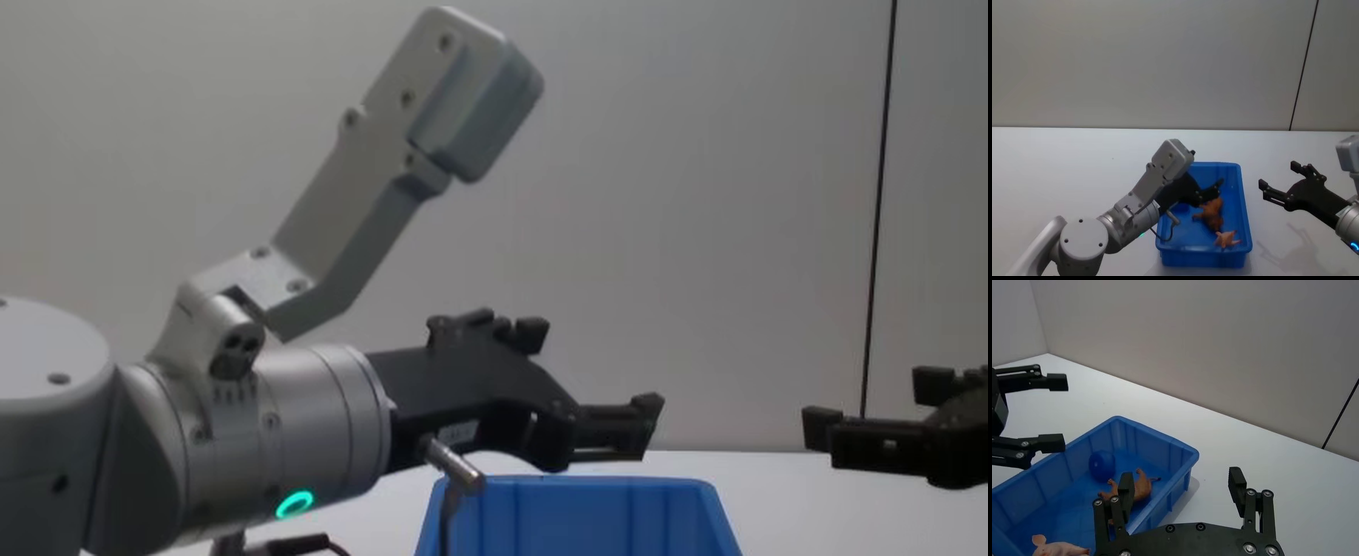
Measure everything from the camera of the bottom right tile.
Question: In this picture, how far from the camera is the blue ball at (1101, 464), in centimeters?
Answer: Looks like 36.0 cm.

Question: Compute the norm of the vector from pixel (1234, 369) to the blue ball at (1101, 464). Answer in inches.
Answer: It comes to 13.7 in.

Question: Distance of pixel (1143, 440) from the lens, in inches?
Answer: Estimated at 15.7 in.

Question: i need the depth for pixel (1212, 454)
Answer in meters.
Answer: Pixel (1212, 454) sits about 0.447 m away.

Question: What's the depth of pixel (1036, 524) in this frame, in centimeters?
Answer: About 30.5 cm.

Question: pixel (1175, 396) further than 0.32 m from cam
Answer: yes

